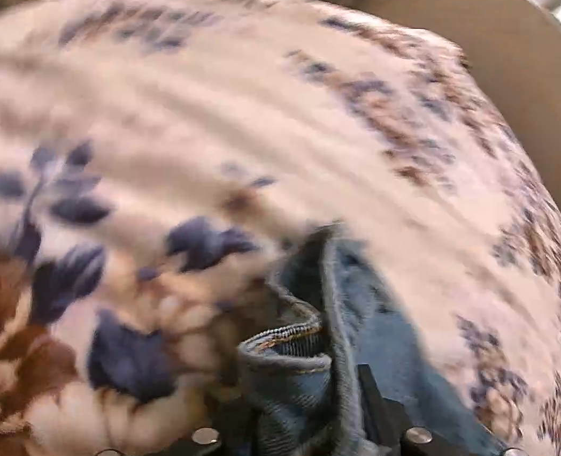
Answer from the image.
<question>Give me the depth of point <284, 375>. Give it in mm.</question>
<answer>Maybe 92 mm.</answer>
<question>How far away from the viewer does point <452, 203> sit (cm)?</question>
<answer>The camera is 40.0 cm from point <452, 203>.</answer>
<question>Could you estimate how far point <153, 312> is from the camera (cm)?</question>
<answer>15.9 cm from the camera.</answer>
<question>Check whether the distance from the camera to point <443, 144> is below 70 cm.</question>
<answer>Yes</answer>
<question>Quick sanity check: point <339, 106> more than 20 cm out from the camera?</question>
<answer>Yes</answer>
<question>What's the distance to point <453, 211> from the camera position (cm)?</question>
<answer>Point <453, 211> sits about 39.0 cm away.</answer>
